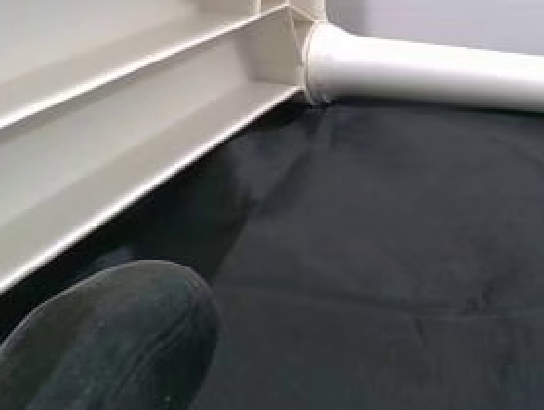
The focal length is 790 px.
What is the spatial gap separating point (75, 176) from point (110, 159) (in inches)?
0.94

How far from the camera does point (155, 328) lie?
3.28 inches

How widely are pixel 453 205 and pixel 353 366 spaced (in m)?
0.133

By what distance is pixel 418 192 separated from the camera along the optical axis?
0.364 meters

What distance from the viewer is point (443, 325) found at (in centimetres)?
25.8

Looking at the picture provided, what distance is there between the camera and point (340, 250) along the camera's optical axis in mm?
307

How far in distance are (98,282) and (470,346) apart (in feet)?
0.596

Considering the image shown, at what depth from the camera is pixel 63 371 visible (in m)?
0.074

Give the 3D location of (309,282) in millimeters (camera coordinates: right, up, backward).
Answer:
(14, -27, -284)

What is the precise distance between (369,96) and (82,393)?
0.443 metres

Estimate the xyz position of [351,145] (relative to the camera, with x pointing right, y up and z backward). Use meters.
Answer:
(0.044, 0.032, -0.423)

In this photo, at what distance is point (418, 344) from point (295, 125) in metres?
0.228

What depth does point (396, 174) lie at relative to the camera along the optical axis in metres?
0.384

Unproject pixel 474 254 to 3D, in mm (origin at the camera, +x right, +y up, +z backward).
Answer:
(80, -20, -304)

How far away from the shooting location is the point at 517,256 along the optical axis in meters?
0.301

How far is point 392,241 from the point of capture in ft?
1.034

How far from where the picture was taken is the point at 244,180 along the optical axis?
37.1 centimetres
